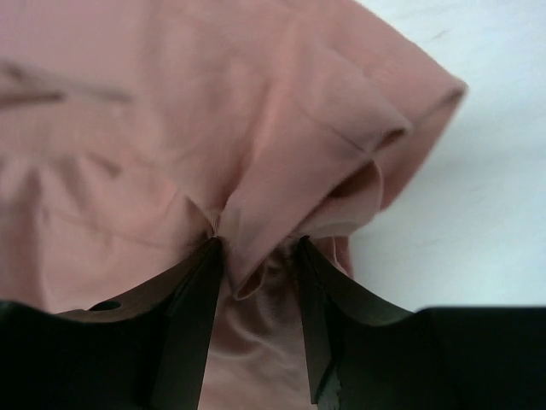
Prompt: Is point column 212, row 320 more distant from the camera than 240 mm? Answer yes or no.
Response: No

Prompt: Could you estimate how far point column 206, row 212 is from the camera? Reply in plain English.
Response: Point column 206, row 212 appears at a camera distance of 140 mm.

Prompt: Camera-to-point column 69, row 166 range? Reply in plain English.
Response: The camera's distance to point column 69, row 166 comes out to 146 mm.

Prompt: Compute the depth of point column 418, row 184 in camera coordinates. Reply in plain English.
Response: In this image, the depth of point column 418, row 184 is roughly 142 mm.

